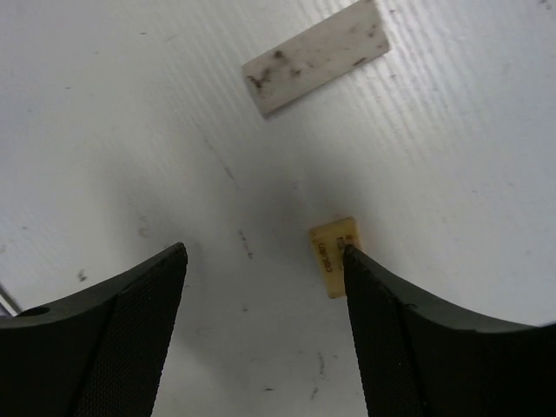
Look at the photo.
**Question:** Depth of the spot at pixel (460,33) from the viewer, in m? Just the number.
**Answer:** 0.128

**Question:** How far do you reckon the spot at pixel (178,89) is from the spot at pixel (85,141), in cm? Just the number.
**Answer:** 5.4

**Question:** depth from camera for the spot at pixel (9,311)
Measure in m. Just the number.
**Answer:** 0.200

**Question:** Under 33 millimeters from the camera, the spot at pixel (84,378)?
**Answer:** no

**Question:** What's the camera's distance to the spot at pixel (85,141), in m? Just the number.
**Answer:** 0.161

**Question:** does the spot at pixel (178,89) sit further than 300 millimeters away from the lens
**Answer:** no

